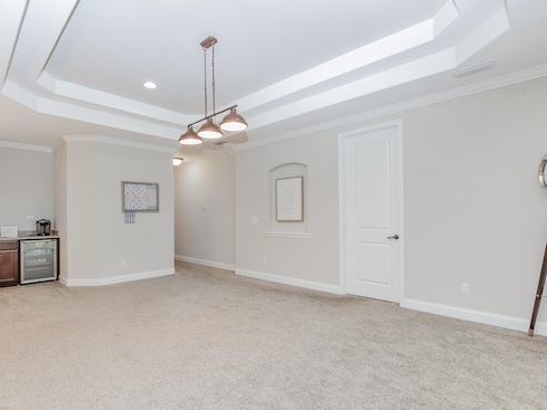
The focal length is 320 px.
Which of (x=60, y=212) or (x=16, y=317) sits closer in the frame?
(x=16, y=317)

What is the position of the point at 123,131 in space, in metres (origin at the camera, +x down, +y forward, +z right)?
(-1.20, 5.34, -2.46)

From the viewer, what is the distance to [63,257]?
5699 millimetres

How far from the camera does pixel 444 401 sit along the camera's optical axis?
77.8 inches

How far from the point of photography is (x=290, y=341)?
2.97 m

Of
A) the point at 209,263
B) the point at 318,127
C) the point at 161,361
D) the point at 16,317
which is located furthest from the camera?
the point at 209,263

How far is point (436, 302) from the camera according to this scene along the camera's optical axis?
3.76m

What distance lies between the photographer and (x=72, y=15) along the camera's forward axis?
106 inches

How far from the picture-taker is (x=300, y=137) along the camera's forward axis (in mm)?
5385

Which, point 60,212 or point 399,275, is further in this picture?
point 60,212

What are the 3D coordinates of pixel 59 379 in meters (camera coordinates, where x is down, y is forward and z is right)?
(1.29, 2.29, -1.57)

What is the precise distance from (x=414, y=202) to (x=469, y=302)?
129cm

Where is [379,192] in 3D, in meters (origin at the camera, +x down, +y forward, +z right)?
(-0.16, 4.45, 1.48)

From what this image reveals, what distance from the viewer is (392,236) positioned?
4.27m

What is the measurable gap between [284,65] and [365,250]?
8.89 feet

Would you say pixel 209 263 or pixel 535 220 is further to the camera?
pixel 209 263

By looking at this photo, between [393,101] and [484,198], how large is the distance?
159cm

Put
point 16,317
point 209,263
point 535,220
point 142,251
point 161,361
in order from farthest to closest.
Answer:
point 209,263
point 142,251
point 16,317
point 535,220
point 161,361

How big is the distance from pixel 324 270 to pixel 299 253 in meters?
0.59

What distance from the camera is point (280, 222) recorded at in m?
5.76

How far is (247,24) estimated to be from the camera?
10.1ft

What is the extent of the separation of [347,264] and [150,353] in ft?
9.94

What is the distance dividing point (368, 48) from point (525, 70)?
154 centimetres
